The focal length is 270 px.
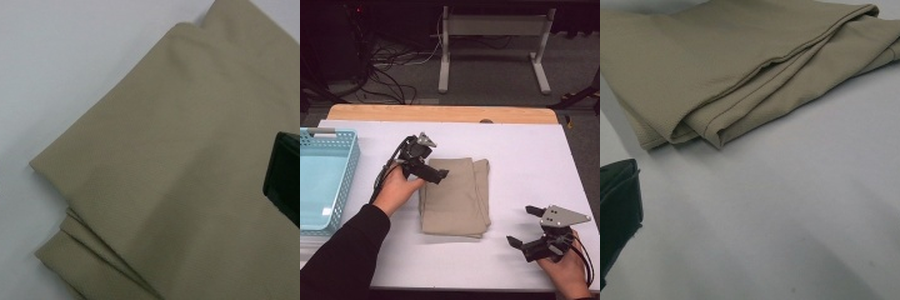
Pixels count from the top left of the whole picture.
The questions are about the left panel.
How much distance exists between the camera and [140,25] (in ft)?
0.659

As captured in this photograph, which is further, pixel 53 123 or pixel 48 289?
pixel 53 123

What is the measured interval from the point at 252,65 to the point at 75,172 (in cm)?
11.7

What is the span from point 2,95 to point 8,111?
13 millimetres

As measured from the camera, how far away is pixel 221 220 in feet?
0.424

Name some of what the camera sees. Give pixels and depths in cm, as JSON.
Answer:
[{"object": "cloth", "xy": [196, 181], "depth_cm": 13.3}]

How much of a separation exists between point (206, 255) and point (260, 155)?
2.30 inches

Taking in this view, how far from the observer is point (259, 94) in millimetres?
158

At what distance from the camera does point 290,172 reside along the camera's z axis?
3.33 inches

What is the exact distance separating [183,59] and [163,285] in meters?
0.118

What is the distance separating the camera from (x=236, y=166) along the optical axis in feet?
0.463

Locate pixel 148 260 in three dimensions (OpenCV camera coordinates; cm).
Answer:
(-0.1, 4.7, 11.5)

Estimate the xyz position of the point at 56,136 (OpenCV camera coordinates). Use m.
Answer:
(-0.055, -0.008, 0.154)

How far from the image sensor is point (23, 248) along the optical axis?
0.126 m

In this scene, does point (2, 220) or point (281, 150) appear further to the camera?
point (2, 220)

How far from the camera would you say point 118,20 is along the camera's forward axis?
200 millimetres

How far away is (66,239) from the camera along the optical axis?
0.383ft

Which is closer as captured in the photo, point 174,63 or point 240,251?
point 240,251
